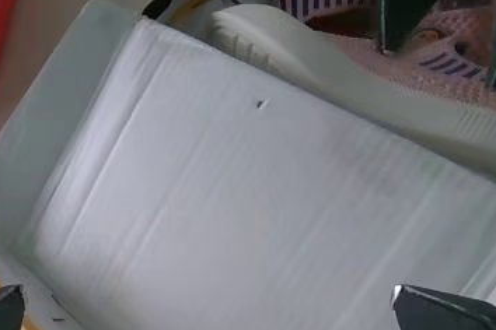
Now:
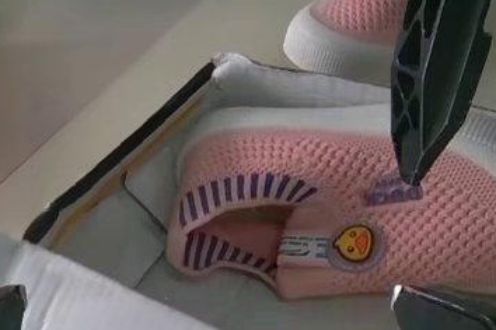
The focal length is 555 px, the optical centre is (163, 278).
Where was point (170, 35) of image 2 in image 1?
out of view
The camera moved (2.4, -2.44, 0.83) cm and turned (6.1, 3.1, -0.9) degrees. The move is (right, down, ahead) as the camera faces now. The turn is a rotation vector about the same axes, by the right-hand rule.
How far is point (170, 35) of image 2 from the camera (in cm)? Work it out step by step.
Match in image 1: out of view, so can't triangulate
Depth ≈ 36.3 cm
